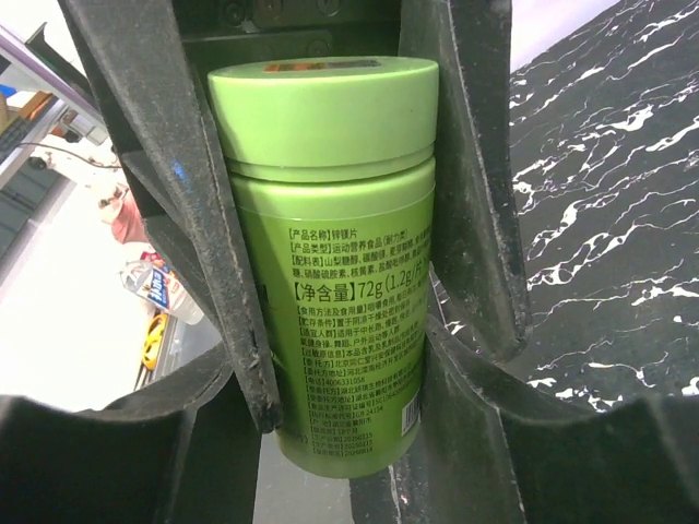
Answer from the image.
Q: lateral offset of the bottle at (329, 137) from the end effector's fingertips. (Unit: cm) Reply in plain English.
Answer:
From here, 0.2cm to the left.
From fingertips to the green cap, what's the distance in cm? Reply in plain English.
Answer:
Estimated at 8.9cm.
